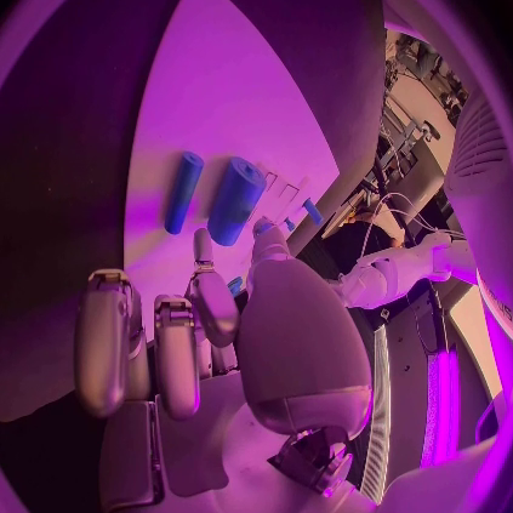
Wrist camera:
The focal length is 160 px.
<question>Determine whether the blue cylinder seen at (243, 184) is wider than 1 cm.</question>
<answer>yes</answer>
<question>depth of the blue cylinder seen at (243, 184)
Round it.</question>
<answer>Seen from the camera, the blue cylinder seen at (243, 184) lies at a depth of 11 cm.</answer>
